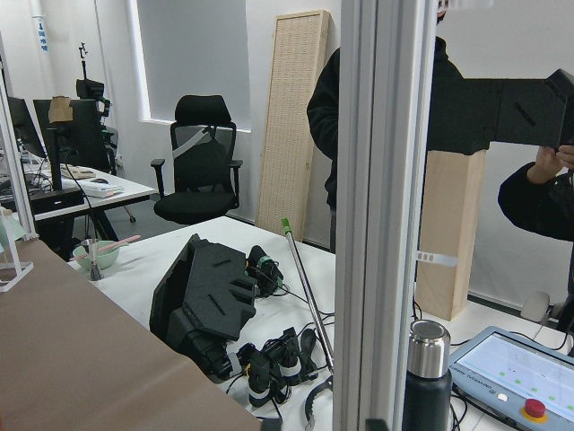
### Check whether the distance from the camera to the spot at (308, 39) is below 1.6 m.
No.

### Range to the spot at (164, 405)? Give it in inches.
24.1 in.

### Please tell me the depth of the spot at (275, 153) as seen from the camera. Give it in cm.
282.3 cm.

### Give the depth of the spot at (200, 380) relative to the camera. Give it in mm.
658 mm.

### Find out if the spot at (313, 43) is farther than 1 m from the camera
Yes.

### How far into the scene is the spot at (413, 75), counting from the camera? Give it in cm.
28.1 cm.

